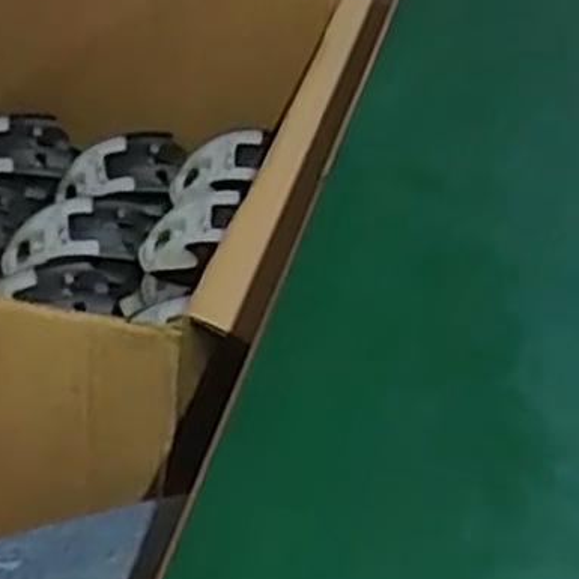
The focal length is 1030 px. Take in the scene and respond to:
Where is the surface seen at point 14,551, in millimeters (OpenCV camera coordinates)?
(-106, 101, 396)

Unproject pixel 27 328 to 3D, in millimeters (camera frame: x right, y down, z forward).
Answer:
(-128, 19, 509)

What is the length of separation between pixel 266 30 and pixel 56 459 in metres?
0.371

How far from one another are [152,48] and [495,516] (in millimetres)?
618

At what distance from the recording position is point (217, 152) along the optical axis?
789mm

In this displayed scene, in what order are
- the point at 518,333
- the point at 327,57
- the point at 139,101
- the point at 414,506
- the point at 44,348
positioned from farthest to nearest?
1. the point at 139,101
2. the point at 327,57
3. the point at 44,348
4. the point at 518,333
5. the point at 414,506

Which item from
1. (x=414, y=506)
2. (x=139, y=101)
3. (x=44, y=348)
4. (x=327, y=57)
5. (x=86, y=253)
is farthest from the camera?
(x=139, y=101)

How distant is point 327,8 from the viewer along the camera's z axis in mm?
724

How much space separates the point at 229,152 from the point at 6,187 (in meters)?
0.183

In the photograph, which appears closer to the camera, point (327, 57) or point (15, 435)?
point (15, 435)

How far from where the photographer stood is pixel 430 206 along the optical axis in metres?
0.373

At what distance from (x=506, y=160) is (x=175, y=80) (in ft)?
1.668

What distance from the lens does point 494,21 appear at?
0.424 metres

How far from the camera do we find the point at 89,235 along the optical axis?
0.774 m

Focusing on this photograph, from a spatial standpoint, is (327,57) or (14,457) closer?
(14,457)

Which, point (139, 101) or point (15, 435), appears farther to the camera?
point (139, 101)

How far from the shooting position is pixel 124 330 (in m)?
0.495

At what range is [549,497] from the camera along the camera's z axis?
28.6cm

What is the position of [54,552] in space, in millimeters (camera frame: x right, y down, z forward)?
(-89, 100, 392)

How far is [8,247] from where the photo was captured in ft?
2.611

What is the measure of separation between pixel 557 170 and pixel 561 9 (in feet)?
0.309

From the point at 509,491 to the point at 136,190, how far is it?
56.8 cm

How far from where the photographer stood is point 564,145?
1.270 feet
